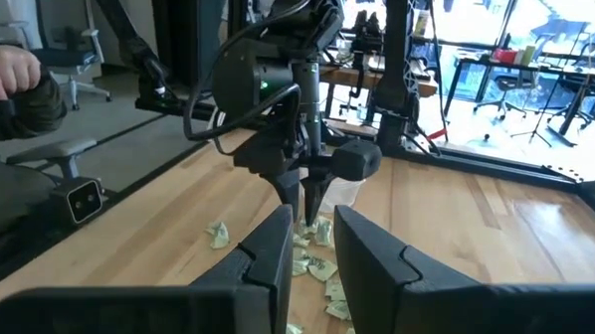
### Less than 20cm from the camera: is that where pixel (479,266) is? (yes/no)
No

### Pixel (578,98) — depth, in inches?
137.1in from the camera.

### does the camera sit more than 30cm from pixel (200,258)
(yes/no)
Yes

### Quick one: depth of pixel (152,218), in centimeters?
The depth is 42.7cm.

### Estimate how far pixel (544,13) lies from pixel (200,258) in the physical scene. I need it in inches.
173.0in

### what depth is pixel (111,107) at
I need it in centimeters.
Its depth is about 331.2cm.

